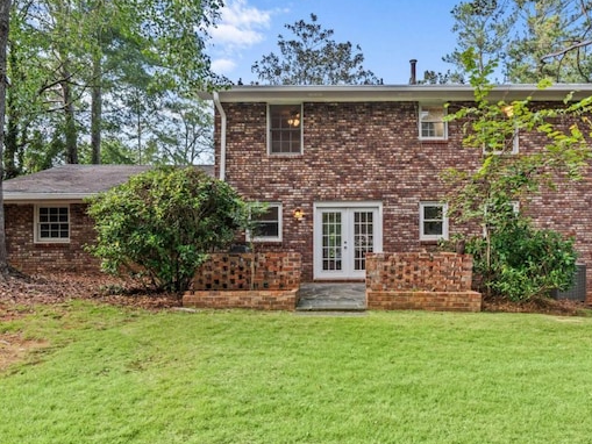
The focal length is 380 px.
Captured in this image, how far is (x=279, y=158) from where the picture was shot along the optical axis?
32.6 feet

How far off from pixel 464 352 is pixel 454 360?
14.1 inches

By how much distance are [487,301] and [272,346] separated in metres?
4.59

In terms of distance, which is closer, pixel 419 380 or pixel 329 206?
pixel 419 380

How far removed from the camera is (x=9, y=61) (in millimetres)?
13940

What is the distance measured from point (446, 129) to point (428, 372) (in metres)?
7.73

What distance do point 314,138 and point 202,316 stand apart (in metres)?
5.74

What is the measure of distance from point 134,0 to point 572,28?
1272cm

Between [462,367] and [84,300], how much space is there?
20.6ft

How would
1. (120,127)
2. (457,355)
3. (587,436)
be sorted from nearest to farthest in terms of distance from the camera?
1. (587,436)
2. (457,355)
3. (120,127)

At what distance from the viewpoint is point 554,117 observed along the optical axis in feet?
30.5

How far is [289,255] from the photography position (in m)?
7.17

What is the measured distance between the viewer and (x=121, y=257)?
715 cm

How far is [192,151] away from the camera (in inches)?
994

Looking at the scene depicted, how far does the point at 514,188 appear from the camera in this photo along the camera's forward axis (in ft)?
23.2

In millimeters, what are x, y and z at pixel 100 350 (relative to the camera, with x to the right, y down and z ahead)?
(-2185, 1449, 4422)

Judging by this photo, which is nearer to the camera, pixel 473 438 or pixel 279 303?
pixel 473 438

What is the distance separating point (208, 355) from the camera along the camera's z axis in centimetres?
422

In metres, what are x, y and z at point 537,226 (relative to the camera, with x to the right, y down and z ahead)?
(6.22, 0.10, 9.20)

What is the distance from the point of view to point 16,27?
1169 centimetres

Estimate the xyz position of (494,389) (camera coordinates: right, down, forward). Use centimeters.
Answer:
(174, 147, 316)

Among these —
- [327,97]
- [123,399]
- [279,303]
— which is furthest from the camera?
[327,97]

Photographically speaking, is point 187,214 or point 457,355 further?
point 187,214
